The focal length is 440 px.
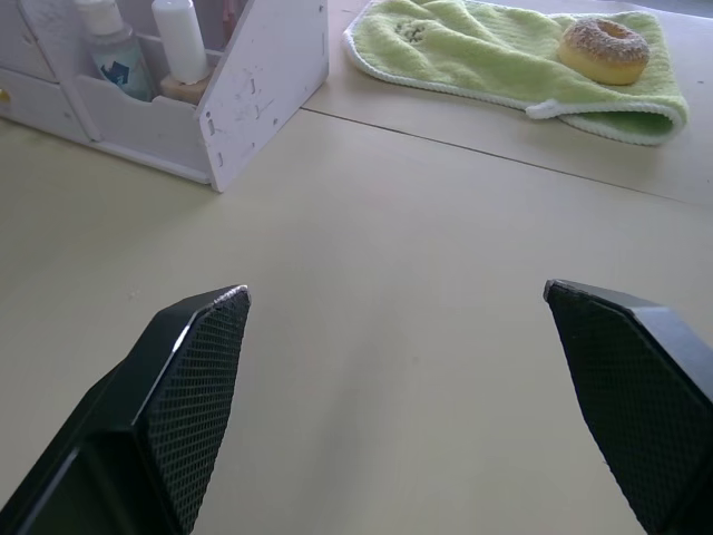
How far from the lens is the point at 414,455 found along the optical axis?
0.694 feet

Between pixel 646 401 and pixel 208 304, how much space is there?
7.4 centimetres

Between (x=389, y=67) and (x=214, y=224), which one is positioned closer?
(x=214, y=224)

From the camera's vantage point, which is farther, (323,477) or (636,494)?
(323,477)

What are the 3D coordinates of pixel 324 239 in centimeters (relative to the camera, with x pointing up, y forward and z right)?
(1.7, 30.0, -2.3)

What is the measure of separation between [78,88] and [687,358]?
37.1 centimetres

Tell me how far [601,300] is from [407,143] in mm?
313

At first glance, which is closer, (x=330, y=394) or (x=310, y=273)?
(x=330, y=394)

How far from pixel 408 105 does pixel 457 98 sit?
48 millimetres

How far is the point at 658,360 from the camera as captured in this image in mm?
64

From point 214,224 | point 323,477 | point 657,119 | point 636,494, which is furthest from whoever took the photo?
point 657,119

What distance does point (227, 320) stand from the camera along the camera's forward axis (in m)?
0.09

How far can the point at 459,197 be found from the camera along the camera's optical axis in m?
0.33

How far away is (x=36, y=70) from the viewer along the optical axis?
297 millimetres

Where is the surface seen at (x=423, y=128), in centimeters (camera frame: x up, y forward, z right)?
(11.9, 38.7, 5.8)

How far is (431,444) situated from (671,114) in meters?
0.35

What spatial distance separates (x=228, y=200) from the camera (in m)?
0.32

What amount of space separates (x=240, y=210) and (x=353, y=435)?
7.08 inches

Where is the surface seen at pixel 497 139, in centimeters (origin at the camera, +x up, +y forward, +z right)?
(10.8, 37.9, 12.2)

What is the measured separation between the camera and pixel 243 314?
9.6 cm

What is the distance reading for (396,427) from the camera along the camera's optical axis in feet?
0.72

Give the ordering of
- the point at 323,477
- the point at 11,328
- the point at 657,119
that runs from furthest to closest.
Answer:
the point at 657,119
the point at 11,328
the point at 323,477

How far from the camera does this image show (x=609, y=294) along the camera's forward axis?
0.269 feet
